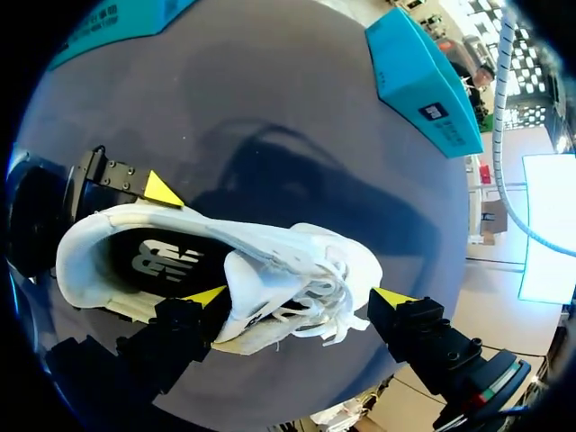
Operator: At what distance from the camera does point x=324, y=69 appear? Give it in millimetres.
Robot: 230
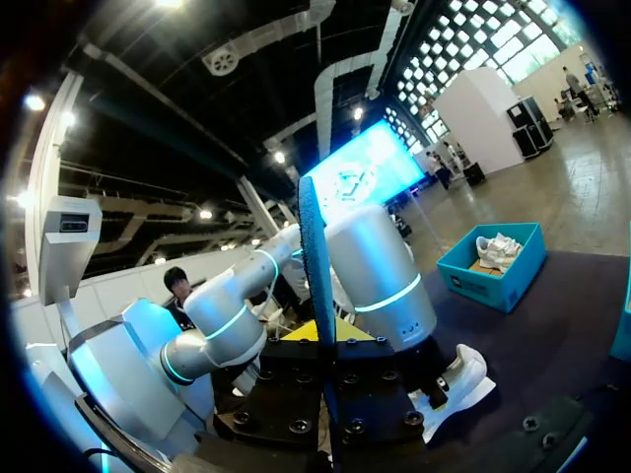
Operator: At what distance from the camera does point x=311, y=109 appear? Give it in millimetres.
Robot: 5261
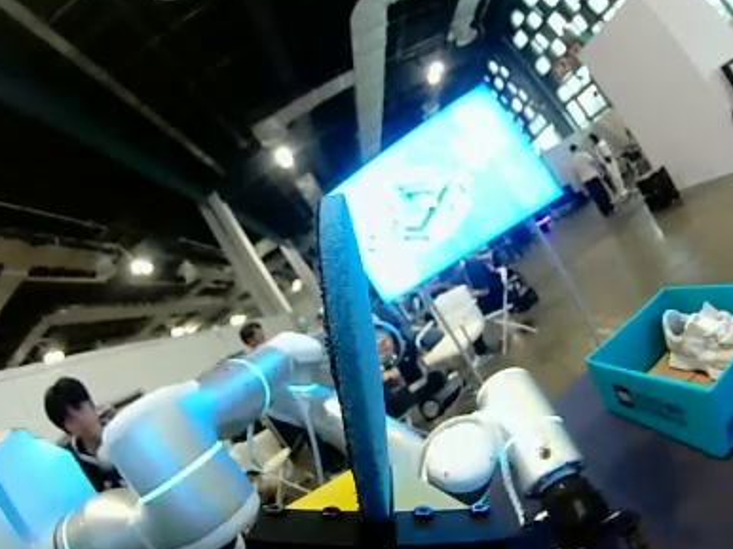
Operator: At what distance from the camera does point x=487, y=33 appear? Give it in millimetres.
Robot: 6487
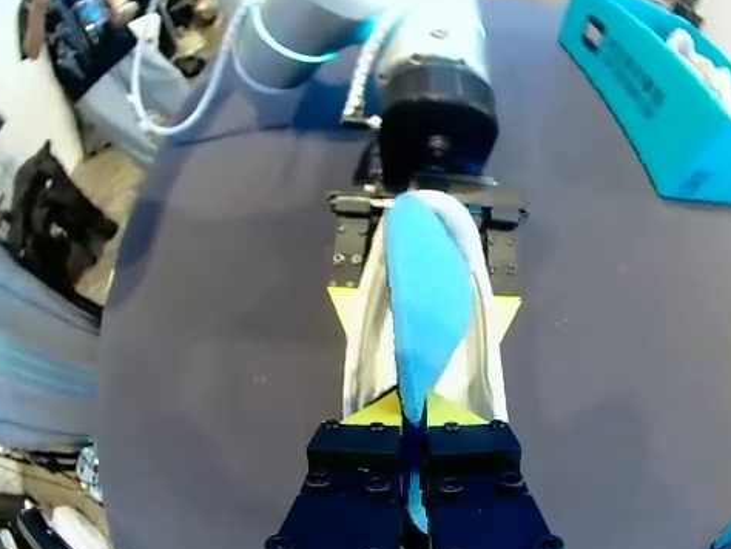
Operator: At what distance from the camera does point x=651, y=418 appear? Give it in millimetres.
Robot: 169
